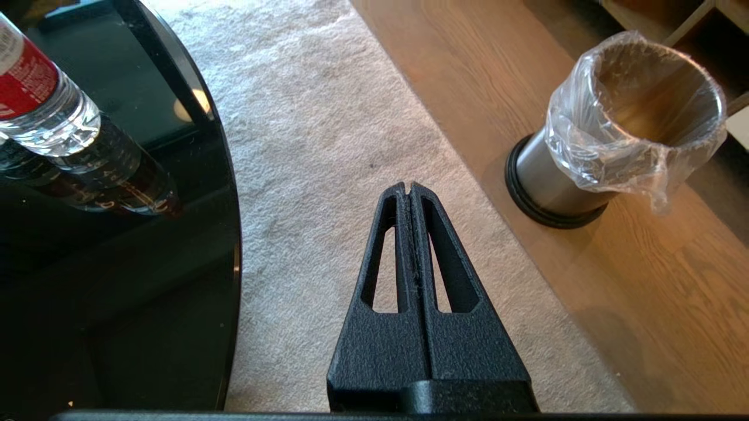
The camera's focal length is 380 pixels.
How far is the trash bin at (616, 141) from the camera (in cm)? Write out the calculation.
Physical span ≈ 22.0 cm
Endpoints: (553, 94), (676, 186)
Span in pixels = √((676 − 553)² + (186 − 94)²) = 154 px
Depth = focal length × physical span / span in pixels = 380 × 22.0 / 154 = 54.3 cm
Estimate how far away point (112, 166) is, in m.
0.33
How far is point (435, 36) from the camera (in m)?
0.99
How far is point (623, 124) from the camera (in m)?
0.73
